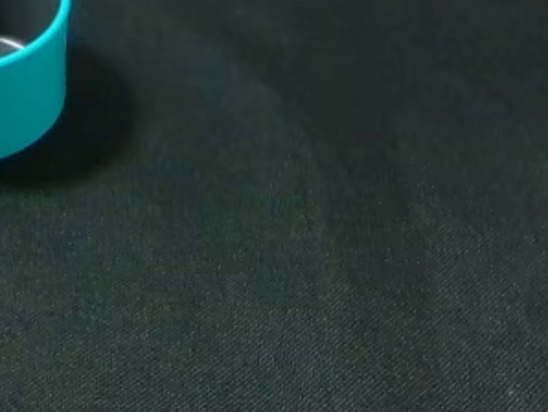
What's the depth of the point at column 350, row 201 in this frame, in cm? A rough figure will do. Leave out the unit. 53
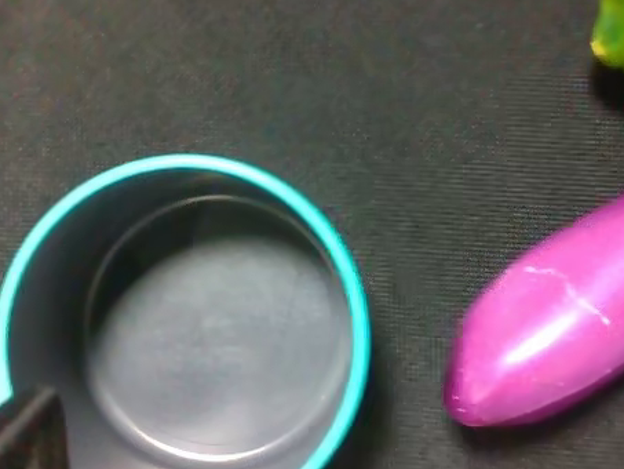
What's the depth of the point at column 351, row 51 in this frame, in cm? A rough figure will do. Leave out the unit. 31
